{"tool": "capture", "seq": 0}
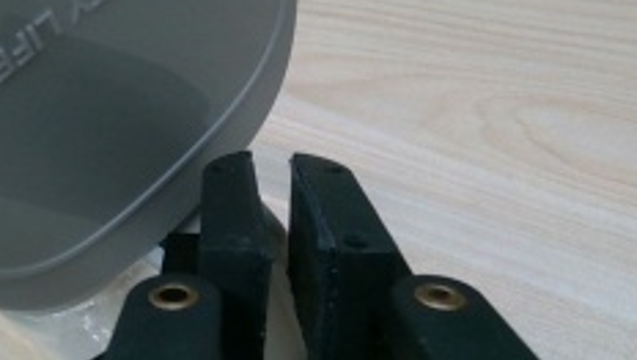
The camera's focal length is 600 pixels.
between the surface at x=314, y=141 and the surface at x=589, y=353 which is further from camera The surface at x=314, y=141
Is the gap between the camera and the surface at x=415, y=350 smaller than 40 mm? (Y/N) N
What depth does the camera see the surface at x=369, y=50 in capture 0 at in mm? 268 mm
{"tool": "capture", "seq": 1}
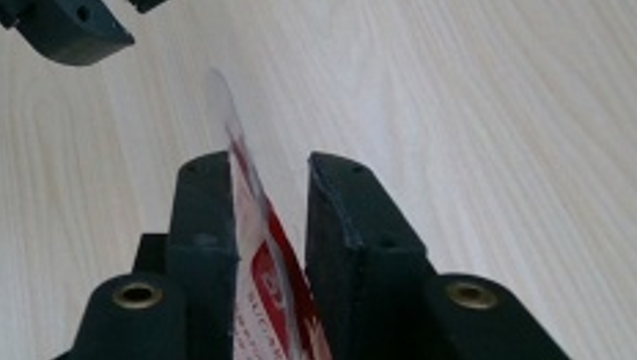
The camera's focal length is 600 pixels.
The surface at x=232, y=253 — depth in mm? 75 mm
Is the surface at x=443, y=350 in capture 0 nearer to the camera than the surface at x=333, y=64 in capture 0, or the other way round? The surface at x=443, y=350 in capture 0
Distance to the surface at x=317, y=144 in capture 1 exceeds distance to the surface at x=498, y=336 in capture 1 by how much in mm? 245 mm
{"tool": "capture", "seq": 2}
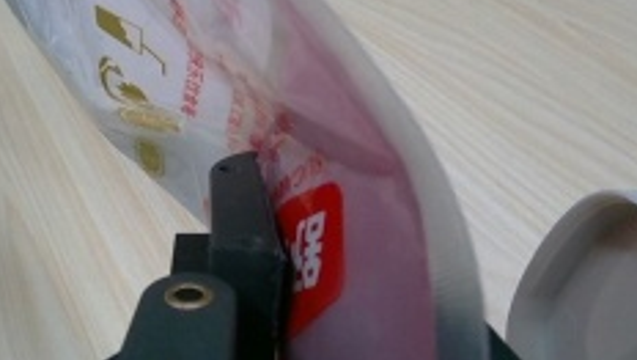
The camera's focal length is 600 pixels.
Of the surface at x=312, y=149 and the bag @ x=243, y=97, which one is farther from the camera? The bag @ x=243, y=97
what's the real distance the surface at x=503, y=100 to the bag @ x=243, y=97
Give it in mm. 269 mm
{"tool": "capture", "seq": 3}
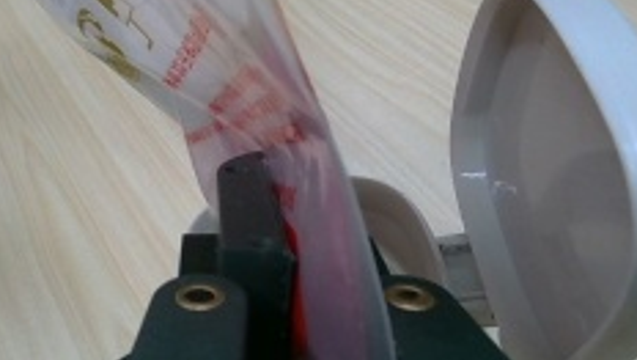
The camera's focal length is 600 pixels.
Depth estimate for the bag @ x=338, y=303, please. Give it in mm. 72 mm
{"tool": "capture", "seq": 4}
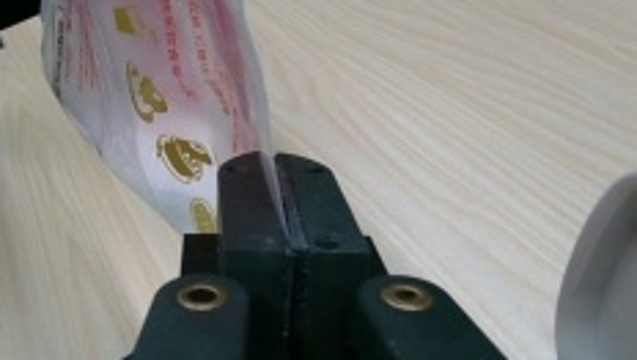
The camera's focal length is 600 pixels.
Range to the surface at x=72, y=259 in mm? 333 mm
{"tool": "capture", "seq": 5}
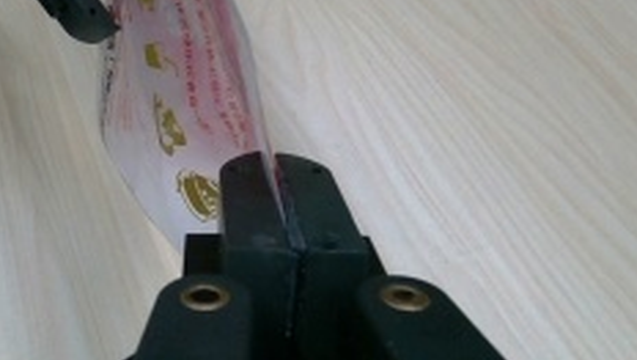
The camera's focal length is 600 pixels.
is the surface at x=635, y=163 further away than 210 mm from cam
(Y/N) Y
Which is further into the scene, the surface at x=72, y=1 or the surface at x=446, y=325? The surface at x=72, y=1
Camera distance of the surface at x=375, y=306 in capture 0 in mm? 81 mm
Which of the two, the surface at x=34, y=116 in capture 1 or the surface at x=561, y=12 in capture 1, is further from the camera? The surface at x=561, y=12 in capture 1
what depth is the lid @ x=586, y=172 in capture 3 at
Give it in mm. 114 mm
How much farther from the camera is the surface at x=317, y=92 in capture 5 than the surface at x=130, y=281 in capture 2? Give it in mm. 79 mm
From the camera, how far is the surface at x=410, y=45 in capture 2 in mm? 402 mm
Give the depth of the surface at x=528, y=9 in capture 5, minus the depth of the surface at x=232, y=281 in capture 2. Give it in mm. 338 mm
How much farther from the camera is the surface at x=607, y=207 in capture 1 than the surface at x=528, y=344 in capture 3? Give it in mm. 190 mm
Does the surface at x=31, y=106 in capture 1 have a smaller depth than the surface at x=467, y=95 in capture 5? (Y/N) Y
